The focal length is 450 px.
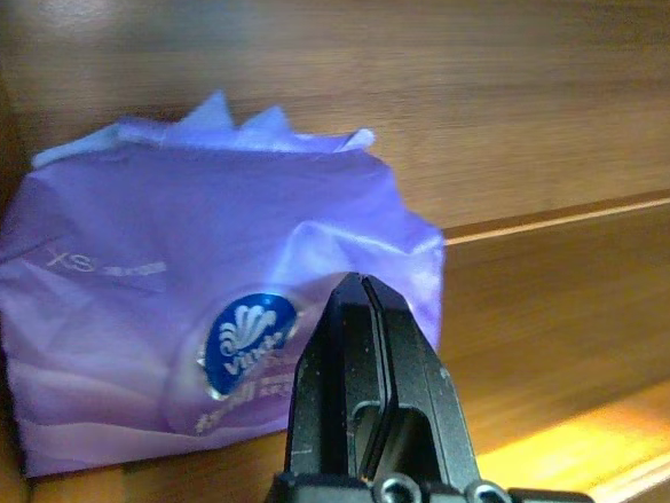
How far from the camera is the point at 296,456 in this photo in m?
0.068

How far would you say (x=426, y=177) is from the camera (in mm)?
258

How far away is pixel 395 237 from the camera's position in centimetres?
12.9

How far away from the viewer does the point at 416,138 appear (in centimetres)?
24.5

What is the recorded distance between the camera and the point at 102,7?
16.5cm

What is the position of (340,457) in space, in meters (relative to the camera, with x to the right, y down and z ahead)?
(0.001, 0.030, 0.066)

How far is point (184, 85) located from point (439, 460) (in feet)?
0.573

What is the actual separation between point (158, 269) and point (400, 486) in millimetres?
64

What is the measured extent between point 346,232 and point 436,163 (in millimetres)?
173

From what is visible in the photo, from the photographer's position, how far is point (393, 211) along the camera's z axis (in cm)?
13.2

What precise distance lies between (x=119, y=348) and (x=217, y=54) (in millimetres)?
139

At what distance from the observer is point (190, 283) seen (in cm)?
9.4

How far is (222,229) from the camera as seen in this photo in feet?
0.321

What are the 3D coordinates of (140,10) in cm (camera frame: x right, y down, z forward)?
(-7.4, -9.2, 17.0)

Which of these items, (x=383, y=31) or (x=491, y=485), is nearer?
(x=491, y=485)

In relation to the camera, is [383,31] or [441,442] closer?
[441,442]

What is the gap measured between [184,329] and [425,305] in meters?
0.069

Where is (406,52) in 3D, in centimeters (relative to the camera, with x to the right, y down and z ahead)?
(3.5, -9.9, 22.3)

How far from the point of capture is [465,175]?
0.270 meters

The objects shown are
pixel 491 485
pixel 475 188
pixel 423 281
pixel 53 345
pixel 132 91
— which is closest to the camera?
pixel 491 485

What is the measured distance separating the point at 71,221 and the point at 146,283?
0.021 m

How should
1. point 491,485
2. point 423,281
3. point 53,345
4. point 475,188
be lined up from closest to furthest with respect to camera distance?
point 491,485
point 53,345
point 423,281
point 475,188

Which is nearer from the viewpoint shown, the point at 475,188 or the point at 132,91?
the point at 132,91
